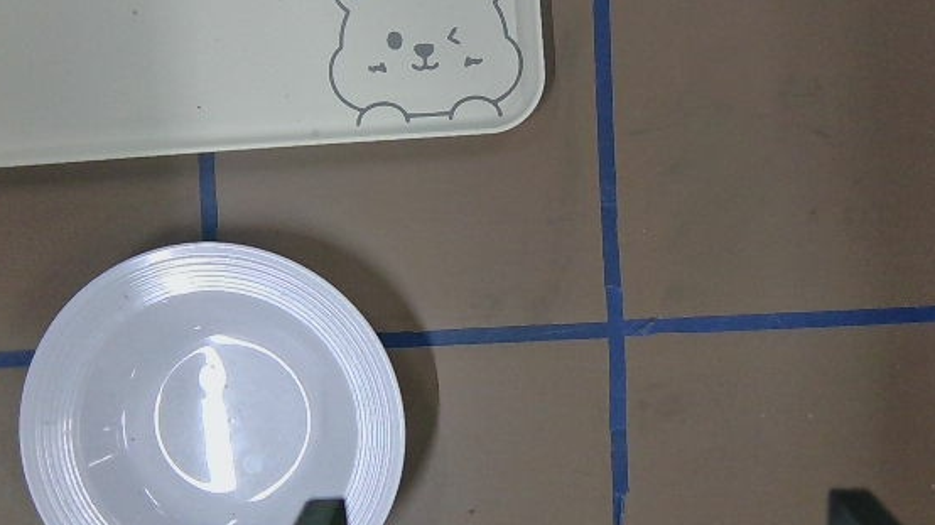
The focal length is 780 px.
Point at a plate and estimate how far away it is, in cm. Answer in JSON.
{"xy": [211, 389], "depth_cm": 47.5}
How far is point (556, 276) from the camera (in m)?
0.48
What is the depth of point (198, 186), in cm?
47.5
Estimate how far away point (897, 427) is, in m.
0.48
